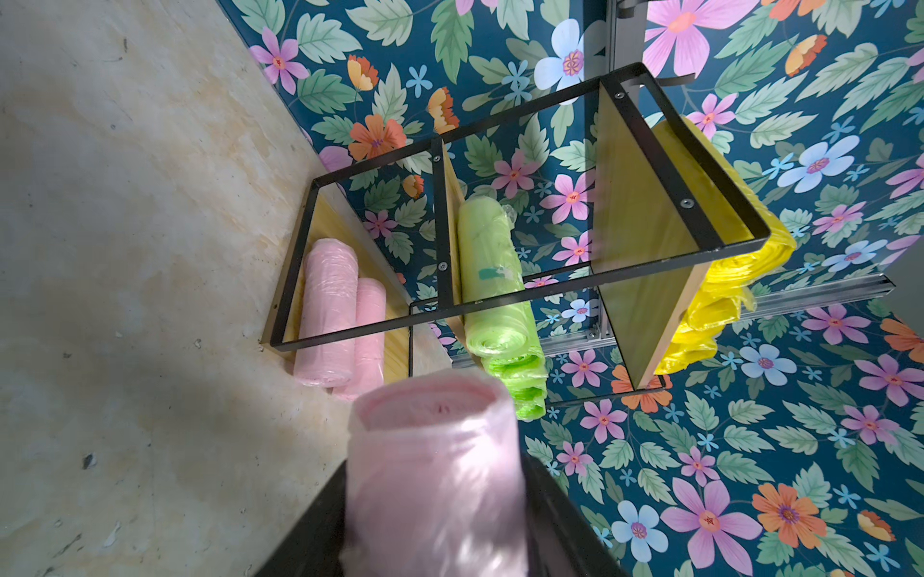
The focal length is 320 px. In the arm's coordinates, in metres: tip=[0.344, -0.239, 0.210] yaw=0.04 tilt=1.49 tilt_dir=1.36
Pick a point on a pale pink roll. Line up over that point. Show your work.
Pale pink roll: at (332, 269)
Where the gripper would land: (5, 534)
Offset right in the picture ≈ 0.060 m
Offset up in the picture ≈ 0.220 m
Picture right, in the arm's axes = (cos(yaw), sin(yaw)) = (cos(0.04), sin(0.04)) = (0.999, 0.040)
Picture up, in the arm's axes = (-sin(yaw), cos(yaw)) = (-0.040, 0.999)
Move = offset right × picture right + offset up × picture up = 0.060 × (0.999, 0.040) + 0.220 × (-0.040, 0.999) = (0.051, 0.222) m
Goal = tip + move = (0.344, -0.239) + (0.051, 0.222) = (0.395, -0.017) m
Distance to move = √(0.051² + 0.222²) = 0.228 m
Already lined up (within 0.02 m)? 0.228 ≥ 0.02, so no
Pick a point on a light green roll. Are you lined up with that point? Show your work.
Light green roll: at (498, 327)
Where the gripper would land: (5, 534)
Offset right in the picture ≈ 0.089 m
Offset up in the picture ≈ 0.128 m
Picture right, in the arm's axes = (cos(yaw), sin(yaw)) = (cos(0.04), sin(0.04)) = (0.999, 0.040)
Picture up, in the arm's axes = (-sin(yaw), cos(yaw)) = (-0.040, 0.999)
Move = offset right × picture right + offset up × picture up = 0.089 × (0.999, 0.040) + 0.128 × (-0.040, 0.999) = (0.084, 0.131) m
Goal = tip + move = (0.344, -0.239) + (0.084, 0.131) = (0.428, -0.108) m
Distance to move = √(0.084² + 0.131²) = 0.156 m
Lined up (within 0.02 m)? 0.156 ≥ 0.02, so no
